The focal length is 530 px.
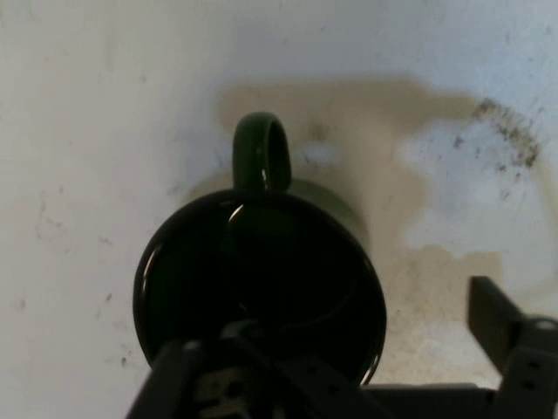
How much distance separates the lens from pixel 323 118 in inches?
9.41

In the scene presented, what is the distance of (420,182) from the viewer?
237 millimetres

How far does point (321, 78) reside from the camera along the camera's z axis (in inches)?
9.28

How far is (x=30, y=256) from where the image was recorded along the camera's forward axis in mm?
283

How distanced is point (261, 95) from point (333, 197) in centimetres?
5.8

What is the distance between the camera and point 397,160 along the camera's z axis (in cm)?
23.7

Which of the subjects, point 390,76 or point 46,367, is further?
point 46,367

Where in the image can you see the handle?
[261, 153]

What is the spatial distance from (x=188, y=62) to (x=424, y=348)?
17.4 cm

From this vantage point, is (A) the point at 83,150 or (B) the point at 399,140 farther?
(A) the point at 83,150

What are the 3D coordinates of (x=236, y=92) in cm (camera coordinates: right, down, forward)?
(-2.0, -5.4, 24.4)

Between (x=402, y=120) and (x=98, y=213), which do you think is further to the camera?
(x=98, y=213)

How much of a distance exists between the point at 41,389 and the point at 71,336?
0.131ft

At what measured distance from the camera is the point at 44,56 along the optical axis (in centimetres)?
25.9

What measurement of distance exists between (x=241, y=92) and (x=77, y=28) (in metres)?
0.09

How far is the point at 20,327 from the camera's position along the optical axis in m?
0.29

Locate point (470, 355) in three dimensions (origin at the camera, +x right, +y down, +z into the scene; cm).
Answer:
(8.9, 6.9, 24.9)

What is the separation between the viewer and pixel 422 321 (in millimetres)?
250
